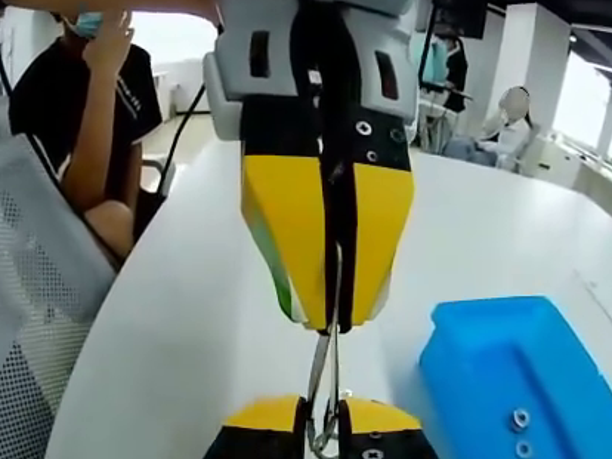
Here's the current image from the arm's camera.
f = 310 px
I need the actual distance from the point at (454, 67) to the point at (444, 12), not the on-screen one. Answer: 651 millimeters.
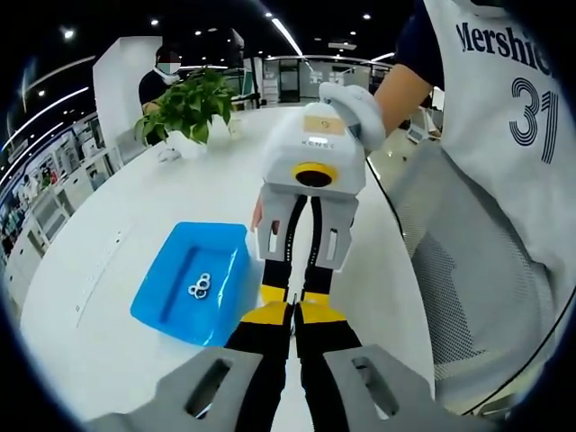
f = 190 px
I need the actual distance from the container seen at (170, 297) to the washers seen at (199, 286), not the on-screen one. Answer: 52 millimeters.
